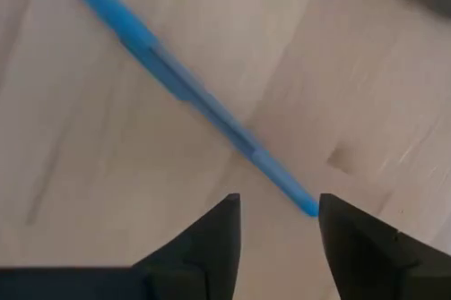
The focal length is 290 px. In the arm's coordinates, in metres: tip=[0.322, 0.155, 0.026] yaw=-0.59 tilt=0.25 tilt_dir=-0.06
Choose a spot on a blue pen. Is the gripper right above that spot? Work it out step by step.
Blue pen: pixel (141, 41)
Spot straight below the gripper: (254, 182)
Offset right in the image: about -0.046 m
Offset up in the image: about 0.061 m
Image right, in the arm's axes = (cos(yaw), sin(yaw)) = (cos(-0.59), sin(-0.59)) = (0.831, -0.556)
Image up, in the arm's axes = (-sin(yaw), cos(yaw)) = (0.556, 0.831)
Move = offset right * image right + offset up * image up = -0.046 * (0.831, -0.556) + 0.061 * (0.556, 0.831) = (-0.004, 0.076) m
New position = tip + move = (0.322, 0.155) + (-0.004, 0.076) = (0.318, 0.231) m
Distance to move = sqrt((-0.004)^2 + 0.076^2) = 0.076 m
Lined up (within 0.02 m)? 0.076 >= 0.02, so no
